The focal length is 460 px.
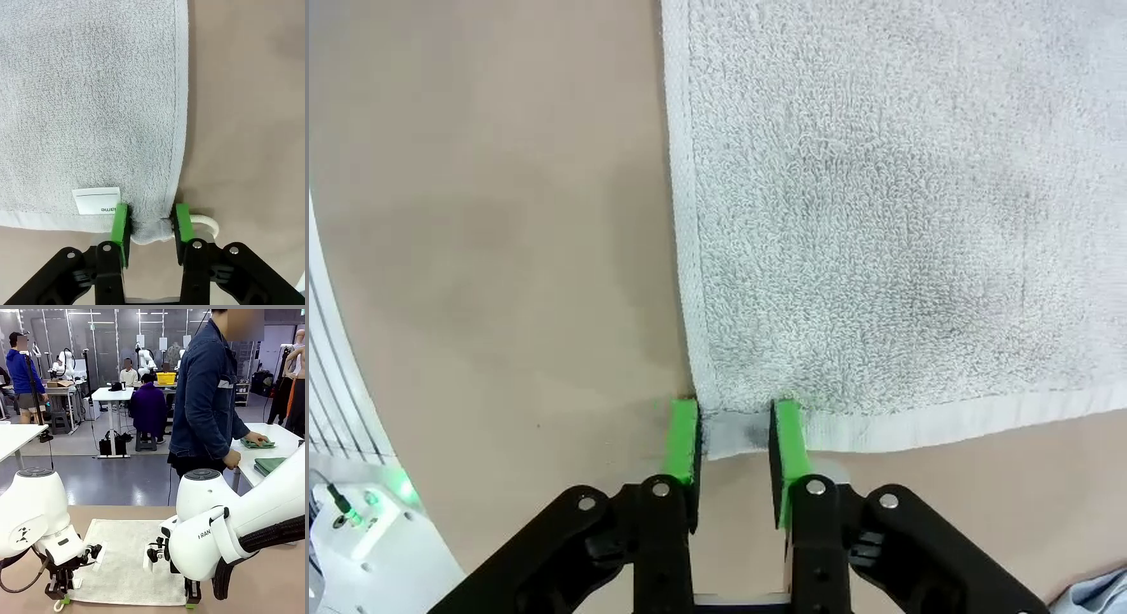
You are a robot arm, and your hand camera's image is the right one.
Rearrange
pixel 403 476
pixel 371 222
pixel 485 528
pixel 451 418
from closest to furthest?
pixel 371 222 < pixel 451 418 < pixel 485 528 < pixel 403 476

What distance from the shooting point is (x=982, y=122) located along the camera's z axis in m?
0.115

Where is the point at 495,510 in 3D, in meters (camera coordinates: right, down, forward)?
(-0.103, 0.088, 0.183)

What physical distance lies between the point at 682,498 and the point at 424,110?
0.137m

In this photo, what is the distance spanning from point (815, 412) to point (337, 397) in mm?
442

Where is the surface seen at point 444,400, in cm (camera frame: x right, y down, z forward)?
(-10.8, 3.2, 15.8)

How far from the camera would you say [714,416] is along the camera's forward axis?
0.512ft

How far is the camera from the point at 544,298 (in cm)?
14.0

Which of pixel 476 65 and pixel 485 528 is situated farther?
pixel 485 528

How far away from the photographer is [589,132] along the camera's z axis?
0.120 meters

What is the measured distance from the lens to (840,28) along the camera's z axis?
107mm

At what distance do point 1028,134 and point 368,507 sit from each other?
1.830 ft

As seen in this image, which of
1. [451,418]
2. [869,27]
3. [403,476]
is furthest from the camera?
[403,476]

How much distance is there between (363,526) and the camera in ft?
1.059

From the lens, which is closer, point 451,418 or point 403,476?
point 451,418

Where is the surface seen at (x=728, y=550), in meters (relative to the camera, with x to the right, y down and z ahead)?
(0.003, 0.102, 0.188)

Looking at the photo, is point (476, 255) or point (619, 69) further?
point (476, 255)

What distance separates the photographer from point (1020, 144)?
11.7cm

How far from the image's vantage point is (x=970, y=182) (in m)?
0.123

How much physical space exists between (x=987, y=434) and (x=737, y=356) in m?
0.109

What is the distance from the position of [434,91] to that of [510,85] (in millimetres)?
28

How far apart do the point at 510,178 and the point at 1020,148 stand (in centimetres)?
15.8

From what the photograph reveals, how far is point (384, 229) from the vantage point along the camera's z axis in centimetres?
13.0
